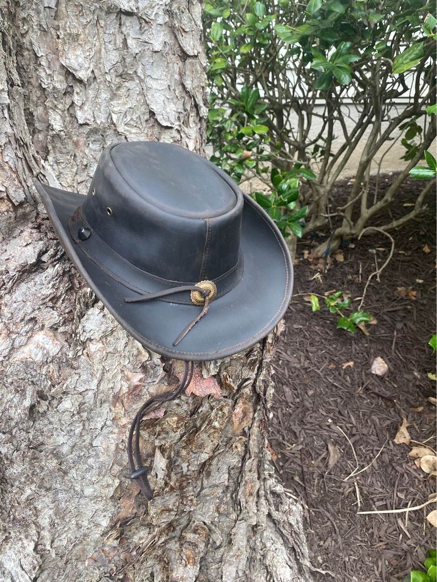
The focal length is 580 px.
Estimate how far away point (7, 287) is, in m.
0.739
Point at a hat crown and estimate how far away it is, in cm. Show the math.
Position in the image: (165, 211)
Endpoints: (96, 168), (238, 256)
Apparent span = √((238 − 96)² + (256 − 168)²) = 167 px
Physical span ≈ 18.8 cm
Depth = focal length × physical span ÷ apparent span = 580 × 18.8 ÷ 167 = 65.3 cm
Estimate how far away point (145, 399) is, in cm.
79.2
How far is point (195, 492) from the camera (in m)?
0.912
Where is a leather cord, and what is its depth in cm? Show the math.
Position in the image: (136, 426)
Endpoints: (131, 478), (184, 362)
Apparent span = √((184 − 131)² + (478 − 362)²) = 128 px
Physical span ≈ 17.5 cm
Depth = focal length × physical span ÷ apparent span = 580 × 17.5 ÷ 128 = 79.3 cm
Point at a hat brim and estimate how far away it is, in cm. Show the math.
Position in the image: (169, 317)
Endpoints: (67, 253), (285, 310)
Apparent span = √((285 − 67)² + (310 − 253)²) = 225 px
Physical span ≈ 26.7 cm
Depth = focal length × physical span ÷ apparent span = 580 × 26.7 ÷ 225 = 68.8 cm
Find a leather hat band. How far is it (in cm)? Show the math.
Position in the image: (138, 274)
Endpoints: (70, 234), (224, 294)
Apparent span = √((224 − 70)² + (294 − 234)²) = 165 px
Physical span ≈ 19.4 cm
Depth = focal length × physical span ÷ apparent span = 580 × 19.4 ÷ 165 = 68.2 cm
